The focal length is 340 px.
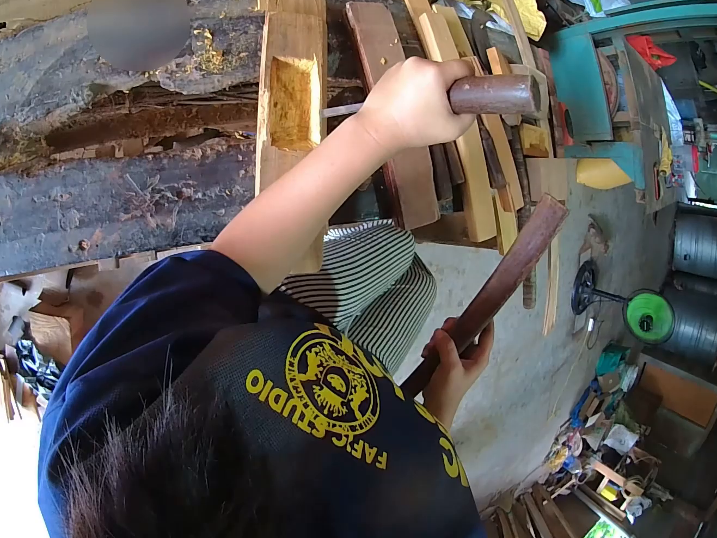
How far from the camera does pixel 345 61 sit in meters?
0.44

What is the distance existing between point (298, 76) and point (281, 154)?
0.12m

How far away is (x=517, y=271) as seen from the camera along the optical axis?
1.162ft

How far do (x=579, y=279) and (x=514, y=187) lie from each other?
83.05 inches

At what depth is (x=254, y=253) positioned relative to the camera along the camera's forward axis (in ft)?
0.99

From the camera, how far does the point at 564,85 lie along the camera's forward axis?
1.27m

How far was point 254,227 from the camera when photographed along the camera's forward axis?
0.965ft

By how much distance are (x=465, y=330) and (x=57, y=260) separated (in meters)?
0.55

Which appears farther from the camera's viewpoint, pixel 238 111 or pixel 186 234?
pixel 238 111

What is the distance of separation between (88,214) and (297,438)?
1.290 feet

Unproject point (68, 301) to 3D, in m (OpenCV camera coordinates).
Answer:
(-0.990, 0.126, 0.832)

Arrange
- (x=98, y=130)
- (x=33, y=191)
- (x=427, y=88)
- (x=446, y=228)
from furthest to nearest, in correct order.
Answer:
(x=446, y=228) → (x=98, y=130) → (x=33, y=191) → (x=427, y=88)

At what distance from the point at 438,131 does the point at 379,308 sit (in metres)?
0.43

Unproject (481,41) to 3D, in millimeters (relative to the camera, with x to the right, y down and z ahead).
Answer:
(264, -442, 519)

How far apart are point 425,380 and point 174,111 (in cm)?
62.0

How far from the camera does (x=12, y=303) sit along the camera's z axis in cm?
70.1

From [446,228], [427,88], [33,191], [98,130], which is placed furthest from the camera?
[446,228]

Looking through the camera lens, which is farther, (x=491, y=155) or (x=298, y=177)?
(x=491, y=155)

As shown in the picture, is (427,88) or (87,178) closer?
(427,88)

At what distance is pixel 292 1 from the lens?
35.5cm

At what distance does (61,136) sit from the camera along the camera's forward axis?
38.5cm

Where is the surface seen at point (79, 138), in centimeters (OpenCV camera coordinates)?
(-50.1, -24.1, 41.8)

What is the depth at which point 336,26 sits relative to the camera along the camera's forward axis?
0.41 metres
